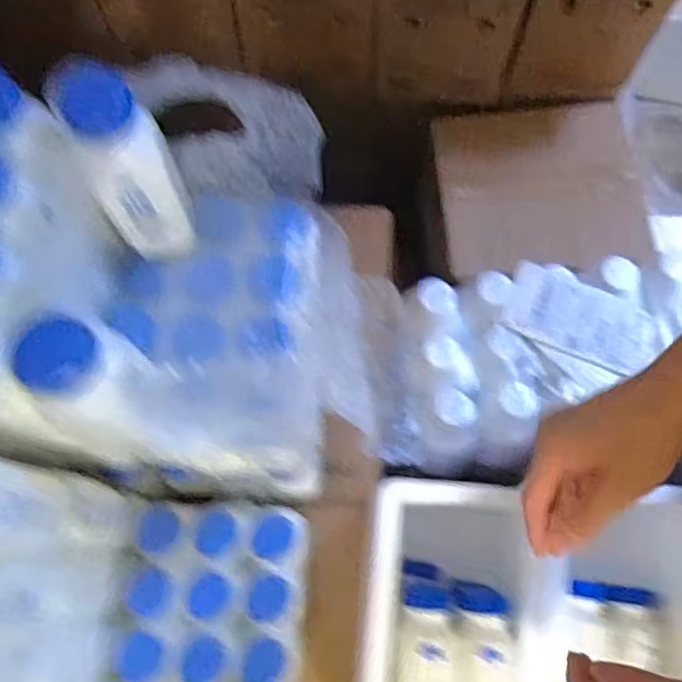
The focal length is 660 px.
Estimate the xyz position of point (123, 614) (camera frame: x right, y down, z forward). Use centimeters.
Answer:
(-17.6, 22.1, 53.5)

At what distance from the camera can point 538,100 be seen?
88.1 cm

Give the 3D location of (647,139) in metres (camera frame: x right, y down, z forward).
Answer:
(0.601, -0.394, 1.298)

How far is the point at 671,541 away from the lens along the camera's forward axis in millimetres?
612

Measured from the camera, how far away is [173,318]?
48.3 cm

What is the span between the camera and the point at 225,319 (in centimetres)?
49.2

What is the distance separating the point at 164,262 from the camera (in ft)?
1.629

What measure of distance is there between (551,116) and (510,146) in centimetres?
8.2

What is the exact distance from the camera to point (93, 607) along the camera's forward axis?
501 millimetres

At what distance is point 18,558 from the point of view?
365 mm

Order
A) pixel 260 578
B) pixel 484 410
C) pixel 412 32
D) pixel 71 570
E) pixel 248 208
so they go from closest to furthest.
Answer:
pixel 71 570 < pixel 248 208 < pixel 260 578 < pixel 484 410 < pixel 412 32

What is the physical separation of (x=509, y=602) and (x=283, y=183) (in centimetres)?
43.0

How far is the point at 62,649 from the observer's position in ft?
1.515

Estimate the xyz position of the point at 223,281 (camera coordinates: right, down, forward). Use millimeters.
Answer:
(-88, -45, 496)

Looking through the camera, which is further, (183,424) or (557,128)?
(557,128)

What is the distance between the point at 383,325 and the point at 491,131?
1.222ft

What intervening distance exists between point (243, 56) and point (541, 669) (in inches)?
29.46

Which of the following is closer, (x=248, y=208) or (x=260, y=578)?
(x=248, y=208)

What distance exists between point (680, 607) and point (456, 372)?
0.971 ft

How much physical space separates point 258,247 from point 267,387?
0.106 meters

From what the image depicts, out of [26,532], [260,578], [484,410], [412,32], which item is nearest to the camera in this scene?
[26,532]

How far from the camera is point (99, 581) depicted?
504mm

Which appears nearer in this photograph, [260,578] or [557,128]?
[260,578]
